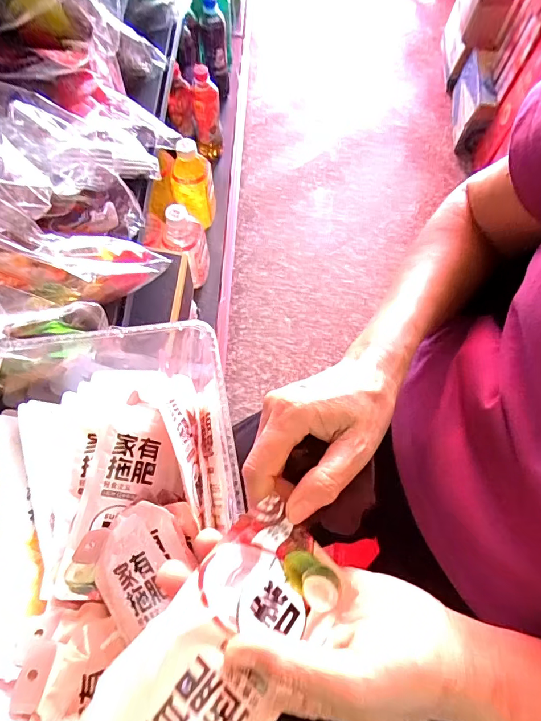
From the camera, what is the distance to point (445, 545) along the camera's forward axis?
318 millimetres

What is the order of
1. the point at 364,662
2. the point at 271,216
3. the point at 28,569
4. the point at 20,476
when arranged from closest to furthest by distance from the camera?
the point at 364,662
the point at 28,569
the point at 20,476
the point at 271,216

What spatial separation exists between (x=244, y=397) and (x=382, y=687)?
2.750ft

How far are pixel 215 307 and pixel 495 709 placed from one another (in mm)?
826

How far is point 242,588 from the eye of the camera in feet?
0.725

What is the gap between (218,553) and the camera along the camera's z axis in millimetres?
227

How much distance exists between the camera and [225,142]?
3.543ft

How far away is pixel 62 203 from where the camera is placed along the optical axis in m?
0.427

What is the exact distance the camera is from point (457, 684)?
19.6 centimetres

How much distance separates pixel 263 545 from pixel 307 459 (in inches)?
2.25

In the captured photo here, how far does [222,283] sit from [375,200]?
55.3 cm

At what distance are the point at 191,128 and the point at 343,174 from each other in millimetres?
439

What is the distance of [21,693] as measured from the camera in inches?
9.79

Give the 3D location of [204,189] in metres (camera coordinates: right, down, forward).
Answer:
(-0.140, -0.361, 0.910)

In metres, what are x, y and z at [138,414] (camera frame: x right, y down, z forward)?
(-0.106, 0.043, 0.344)

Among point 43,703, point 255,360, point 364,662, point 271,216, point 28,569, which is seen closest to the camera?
point 364,662

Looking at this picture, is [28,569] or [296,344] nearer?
[28,569]

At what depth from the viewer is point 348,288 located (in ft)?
3.668

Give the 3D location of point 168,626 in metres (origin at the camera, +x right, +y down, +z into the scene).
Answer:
(-0.047, 0.123, 0.200)

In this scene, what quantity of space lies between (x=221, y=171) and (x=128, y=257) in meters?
0.720

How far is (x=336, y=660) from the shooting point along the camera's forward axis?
0.192 m

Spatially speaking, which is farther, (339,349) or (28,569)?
(339,349)

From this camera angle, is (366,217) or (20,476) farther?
(366,217)
